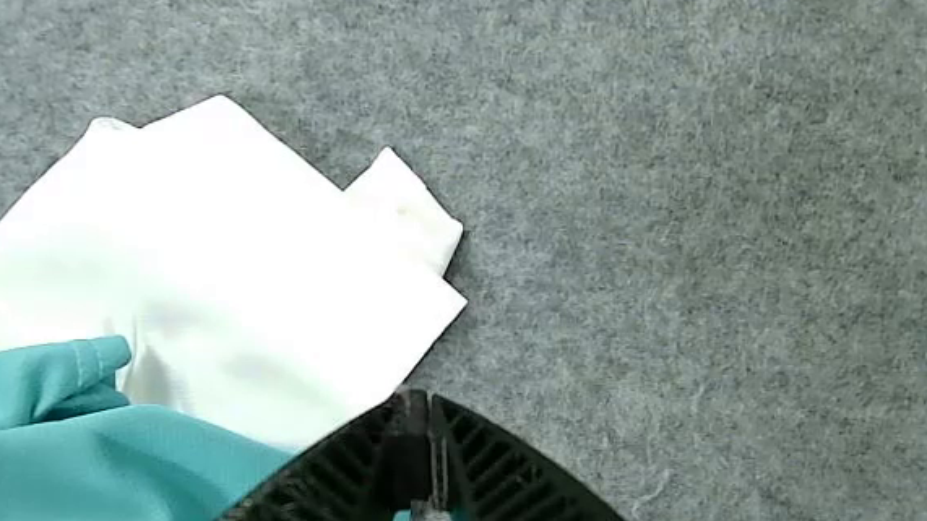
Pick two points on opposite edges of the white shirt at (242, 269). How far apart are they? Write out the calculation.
Real size ≈ 14.1 cm
Endpoints: (12, 206), (447, 325)
Size in the image = √((447 - 12)² + (325 - 206)²) = 451 px
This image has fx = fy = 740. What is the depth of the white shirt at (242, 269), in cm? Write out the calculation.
Distance from the camera = focal length × real size / size in the image = 740 × 14.1 / 451 = 23.1 cm
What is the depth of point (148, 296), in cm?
23.2
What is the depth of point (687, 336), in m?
0.25
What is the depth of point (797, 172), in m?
0.24
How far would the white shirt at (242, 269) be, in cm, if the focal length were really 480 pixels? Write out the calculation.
Distance from the camera = focal length × real size / size in the image = 480 × 14.1 / 451 = 15.0 cm
